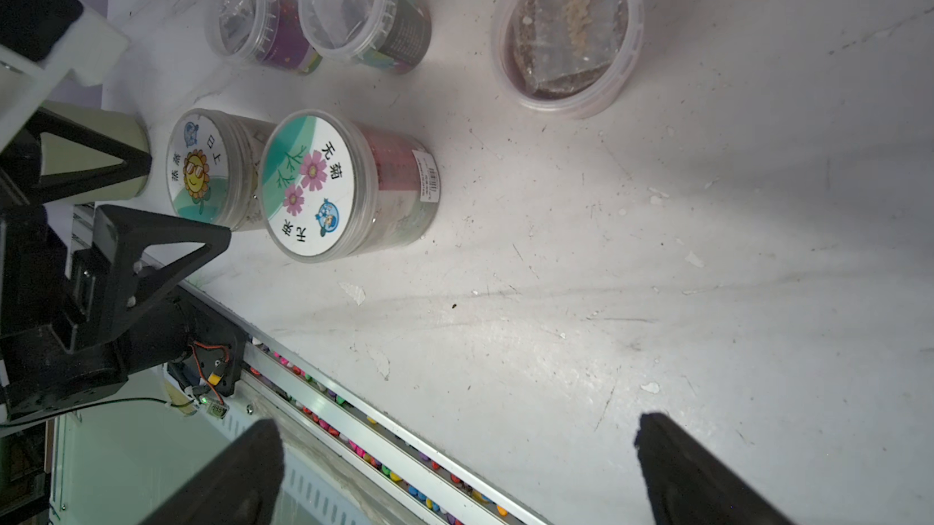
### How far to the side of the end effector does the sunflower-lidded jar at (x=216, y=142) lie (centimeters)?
16.4 left

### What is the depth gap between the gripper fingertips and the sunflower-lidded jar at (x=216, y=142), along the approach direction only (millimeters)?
187

